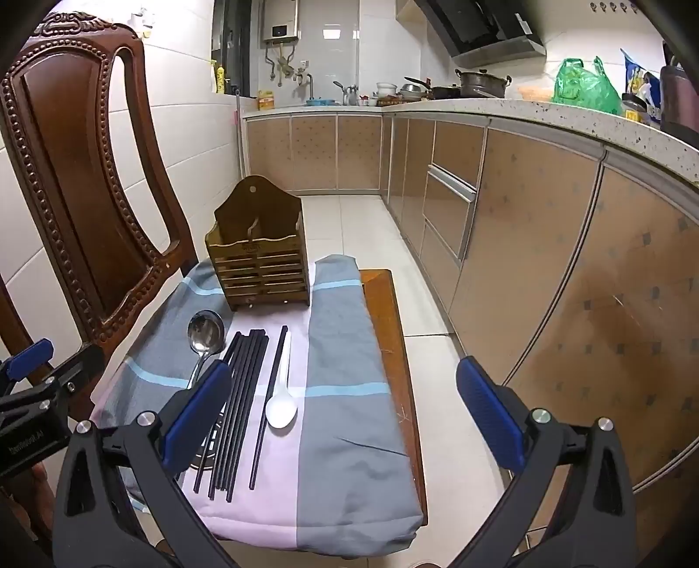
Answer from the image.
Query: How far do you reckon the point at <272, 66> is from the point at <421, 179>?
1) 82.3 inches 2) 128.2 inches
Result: 1)
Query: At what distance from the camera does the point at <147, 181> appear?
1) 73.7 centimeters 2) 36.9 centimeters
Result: 2)
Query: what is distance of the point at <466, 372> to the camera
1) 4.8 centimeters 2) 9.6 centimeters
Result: 2)
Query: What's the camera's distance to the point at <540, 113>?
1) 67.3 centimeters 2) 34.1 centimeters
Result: 2)
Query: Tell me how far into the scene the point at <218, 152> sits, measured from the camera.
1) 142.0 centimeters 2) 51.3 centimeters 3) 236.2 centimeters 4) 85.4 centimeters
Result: 1)
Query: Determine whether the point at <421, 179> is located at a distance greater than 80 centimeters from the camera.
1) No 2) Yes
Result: 2)
